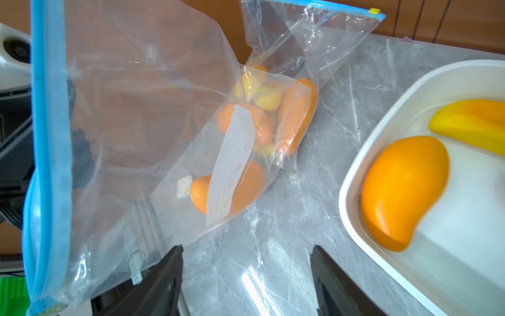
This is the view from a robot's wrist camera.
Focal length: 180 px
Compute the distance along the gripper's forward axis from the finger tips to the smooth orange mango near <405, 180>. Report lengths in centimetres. 13.8
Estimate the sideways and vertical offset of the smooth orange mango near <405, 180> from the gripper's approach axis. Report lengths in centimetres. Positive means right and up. [21.3, -4.8]
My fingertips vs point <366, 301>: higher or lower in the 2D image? higher
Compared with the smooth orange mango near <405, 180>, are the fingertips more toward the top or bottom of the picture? bottom
